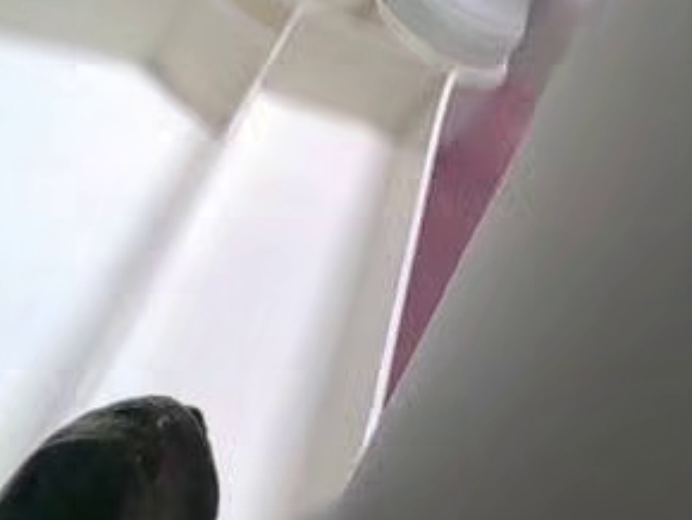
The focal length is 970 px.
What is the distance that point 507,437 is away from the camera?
6.6 cm

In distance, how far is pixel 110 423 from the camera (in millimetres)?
84

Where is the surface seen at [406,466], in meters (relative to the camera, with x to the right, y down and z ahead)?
(0.005, 0.016, 0.076)

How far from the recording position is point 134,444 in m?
0.079

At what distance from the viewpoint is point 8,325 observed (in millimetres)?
212

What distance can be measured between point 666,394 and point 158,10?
0.300 meters

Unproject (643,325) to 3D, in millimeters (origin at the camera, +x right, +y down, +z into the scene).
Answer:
(18, 4, 60)

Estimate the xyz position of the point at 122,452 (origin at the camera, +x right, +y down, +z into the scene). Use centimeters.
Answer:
(-1.8, 1.5, 7.8)

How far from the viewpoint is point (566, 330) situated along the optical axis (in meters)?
0.063

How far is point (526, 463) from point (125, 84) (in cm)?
26.9

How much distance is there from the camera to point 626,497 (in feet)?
0.202

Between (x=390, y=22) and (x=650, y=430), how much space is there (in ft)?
1.036

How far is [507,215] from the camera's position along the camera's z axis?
7.2 cm

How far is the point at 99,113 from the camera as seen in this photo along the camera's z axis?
292 millimetres

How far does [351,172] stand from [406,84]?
0.046m

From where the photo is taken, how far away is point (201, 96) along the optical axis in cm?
32.4
